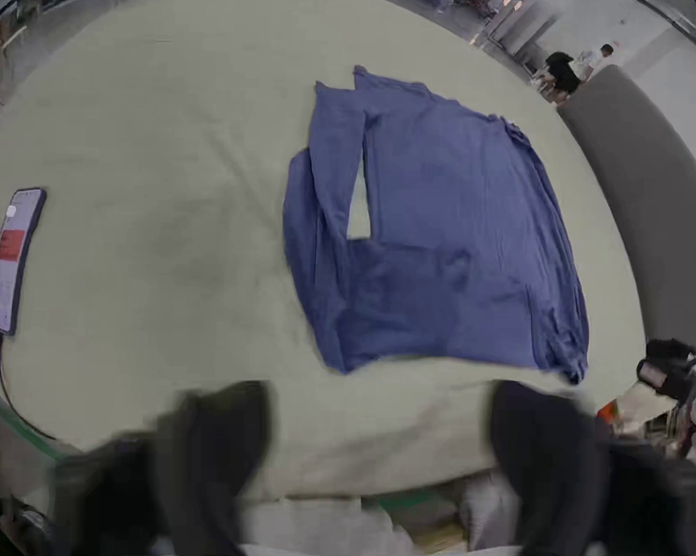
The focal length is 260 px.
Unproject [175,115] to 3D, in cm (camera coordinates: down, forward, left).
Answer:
(-18.5, 22.2, 21.0)

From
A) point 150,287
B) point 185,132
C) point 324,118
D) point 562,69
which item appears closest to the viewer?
point 150,287

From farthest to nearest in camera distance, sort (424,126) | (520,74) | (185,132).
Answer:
(520,74) → (424,126) → (185,132)

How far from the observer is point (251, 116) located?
25.4 centimetres

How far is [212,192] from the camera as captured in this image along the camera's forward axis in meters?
0.21

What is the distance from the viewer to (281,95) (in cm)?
27.8

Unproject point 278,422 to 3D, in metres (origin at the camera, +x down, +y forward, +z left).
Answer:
(0.112, 0.179, 0.056)

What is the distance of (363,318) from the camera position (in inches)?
8.54

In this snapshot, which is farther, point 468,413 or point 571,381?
point 571,381

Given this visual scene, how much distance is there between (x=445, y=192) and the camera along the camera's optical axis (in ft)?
1.01

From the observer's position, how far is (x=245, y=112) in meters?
0.25

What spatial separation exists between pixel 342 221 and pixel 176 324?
171 mm

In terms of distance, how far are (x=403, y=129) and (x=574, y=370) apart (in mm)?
452

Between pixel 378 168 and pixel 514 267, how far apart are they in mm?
229

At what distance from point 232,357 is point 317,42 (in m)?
0.53

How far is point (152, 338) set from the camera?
0.547ft

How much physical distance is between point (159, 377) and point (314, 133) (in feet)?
0.93

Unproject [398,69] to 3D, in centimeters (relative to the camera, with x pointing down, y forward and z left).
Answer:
(-41.2, 39.6, -8.8)

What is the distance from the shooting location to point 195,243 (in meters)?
0.20

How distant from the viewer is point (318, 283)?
0.698 ft

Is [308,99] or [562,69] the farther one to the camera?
[562,69]

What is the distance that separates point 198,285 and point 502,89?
3.228 ft
